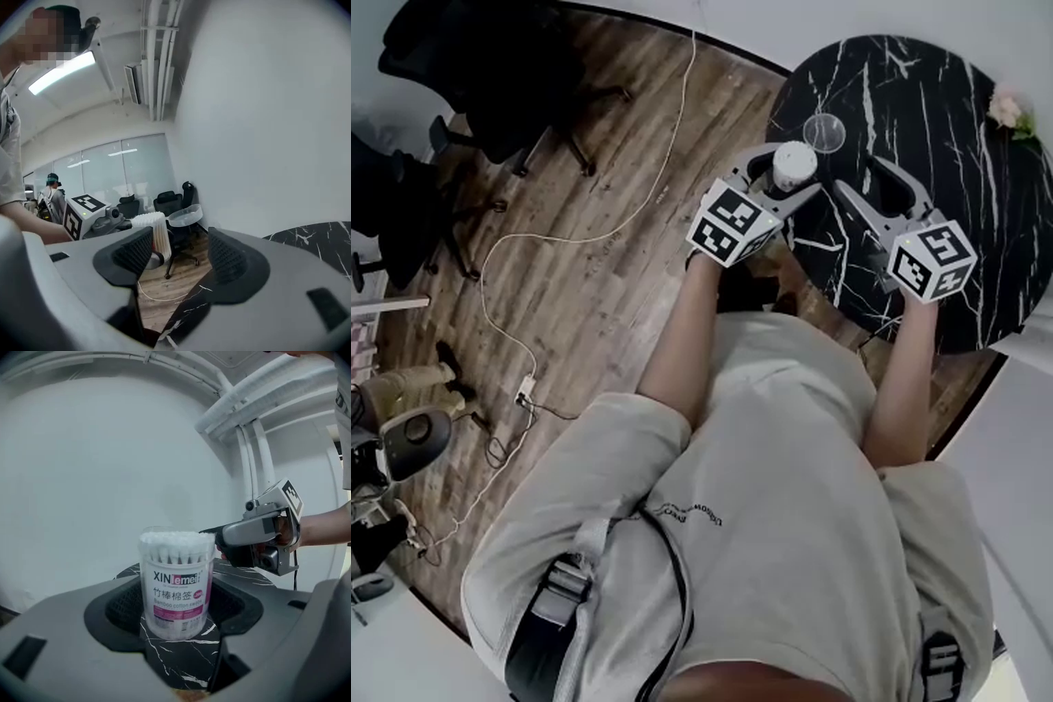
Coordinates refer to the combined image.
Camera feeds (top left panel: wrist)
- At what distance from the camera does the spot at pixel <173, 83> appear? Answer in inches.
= 80.7
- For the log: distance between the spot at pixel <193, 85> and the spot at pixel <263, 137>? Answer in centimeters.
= 135.2
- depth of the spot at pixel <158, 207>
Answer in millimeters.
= 1861
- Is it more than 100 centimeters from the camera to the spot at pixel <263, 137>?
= Nope.
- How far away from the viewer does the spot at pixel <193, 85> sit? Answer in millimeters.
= 1274
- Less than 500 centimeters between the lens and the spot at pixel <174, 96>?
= Yep.
